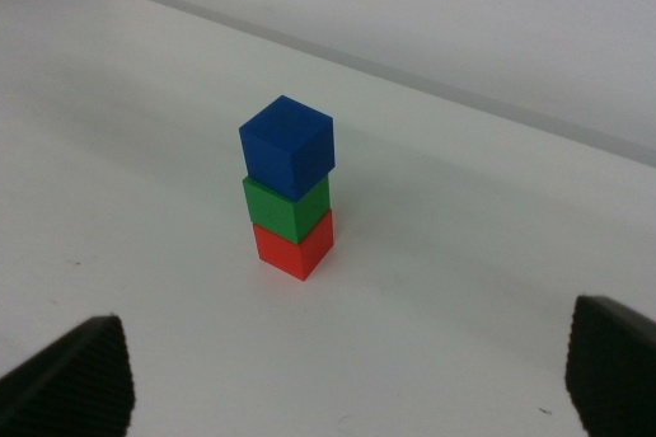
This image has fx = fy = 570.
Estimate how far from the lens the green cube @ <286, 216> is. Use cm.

roughly 44.8 centimetres

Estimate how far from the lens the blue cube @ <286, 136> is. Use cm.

roughly 41.4 centimetres

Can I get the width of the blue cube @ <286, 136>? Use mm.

roughly 74 millimetres

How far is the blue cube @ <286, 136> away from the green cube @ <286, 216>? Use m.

roughly 0.067 metres

